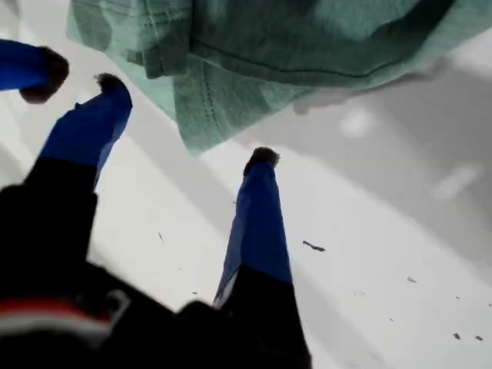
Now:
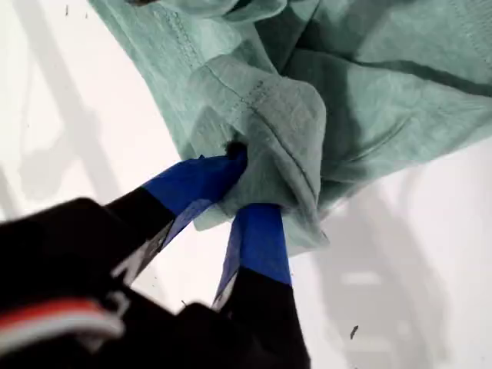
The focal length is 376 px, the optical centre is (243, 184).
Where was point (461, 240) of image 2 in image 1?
out of view
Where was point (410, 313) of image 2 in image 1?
out of view
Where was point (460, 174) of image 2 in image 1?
out of view
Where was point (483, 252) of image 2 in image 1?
out of view
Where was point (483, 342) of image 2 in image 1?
out of view
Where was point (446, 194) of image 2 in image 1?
out of view
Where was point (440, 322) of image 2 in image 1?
out of view
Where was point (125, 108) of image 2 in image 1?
out of view
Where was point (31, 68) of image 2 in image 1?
out of view
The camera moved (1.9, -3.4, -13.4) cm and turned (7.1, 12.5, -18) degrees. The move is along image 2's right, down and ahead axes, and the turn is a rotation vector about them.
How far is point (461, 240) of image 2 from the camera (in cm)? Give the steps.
Same point in image 1: out of view, so can't triangulate
Depth ≈ 20.6 cm
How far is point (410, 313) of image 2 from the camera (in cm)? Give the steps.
Same point in image 1: out of view, so can't triangulate
Depth ≈ 23.4 cm
